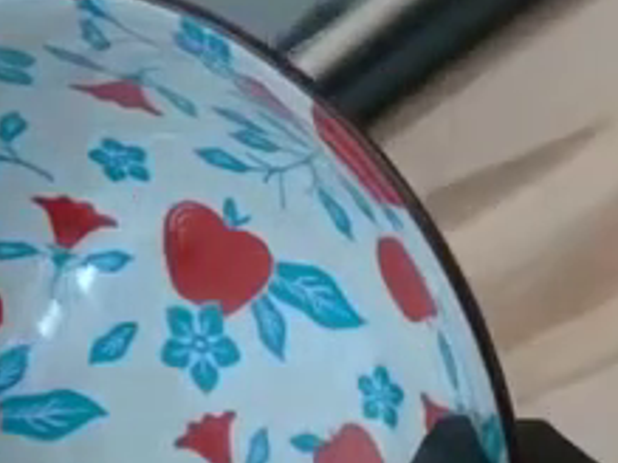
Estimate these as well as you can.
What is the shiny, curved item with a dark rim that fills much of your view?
It looks like a glossy white bowl decorated with red and blue plant designs.
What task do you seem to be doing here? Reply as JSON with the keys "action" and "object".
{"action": "gripping or reaching for the rim", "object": "bowl"}
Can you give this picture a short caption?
Close-up of a patterned bowl
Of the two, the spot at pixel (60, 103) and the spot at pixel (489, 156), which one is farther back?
That's the spot at pixel (489, 156).
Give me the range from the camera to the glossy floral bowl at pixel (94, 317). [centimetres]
Somewhere near 16.3cm.
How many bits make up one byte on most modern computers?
Eight bits
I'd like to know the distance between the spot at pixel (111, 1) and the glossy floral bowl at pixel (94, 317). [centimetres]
The distance is about 6.2cm.
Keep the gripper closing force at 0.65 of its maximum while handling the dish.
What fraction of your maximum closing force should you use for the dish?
0.65 of maximum
